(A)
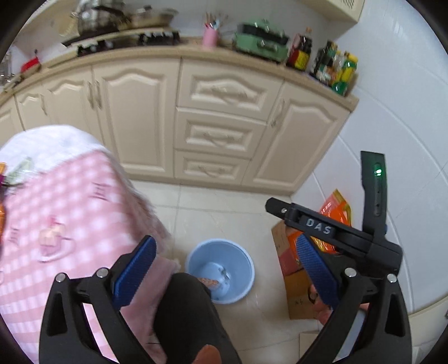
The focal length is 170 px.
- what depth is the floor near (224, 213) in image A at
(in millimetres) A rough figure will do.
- 1024 mm
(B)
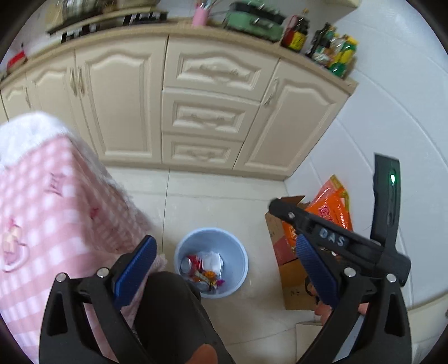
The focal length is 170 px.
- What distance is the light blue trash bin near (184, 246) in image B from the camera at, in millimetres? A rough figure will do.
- 584 mm
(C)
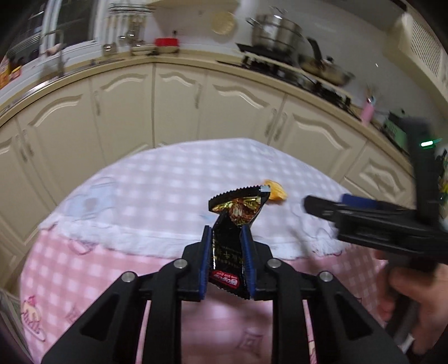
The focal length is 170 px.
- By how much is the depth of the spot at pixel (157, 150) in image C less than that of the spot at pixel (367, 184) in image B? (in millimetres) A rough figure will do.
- 288 mm
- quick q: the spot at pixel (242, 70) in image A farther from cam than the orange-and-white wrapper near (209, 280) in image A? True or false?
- false
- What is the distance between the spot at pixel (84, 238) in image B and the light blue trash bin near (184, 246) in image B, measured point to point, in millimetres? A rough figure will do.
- 532 mm
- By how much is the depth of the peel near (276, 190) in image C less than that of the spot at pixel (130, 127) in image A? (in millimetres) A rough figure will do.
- 476 mm
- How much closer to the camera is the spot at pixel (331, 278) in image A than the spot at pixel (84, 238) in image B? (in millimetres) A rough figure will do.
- 22 mm
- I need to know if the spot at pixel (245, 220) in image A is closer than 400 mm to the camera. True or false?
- false
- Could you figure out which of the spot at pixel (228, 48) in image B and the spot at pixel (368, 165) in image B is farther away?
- the spot at pixel (368, 165) in image B
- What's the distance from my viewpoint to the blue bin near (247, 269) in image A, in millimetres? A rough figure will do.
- 614 mm
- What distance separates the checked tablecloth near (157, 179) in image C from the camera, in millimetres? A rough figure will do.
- 210 mm
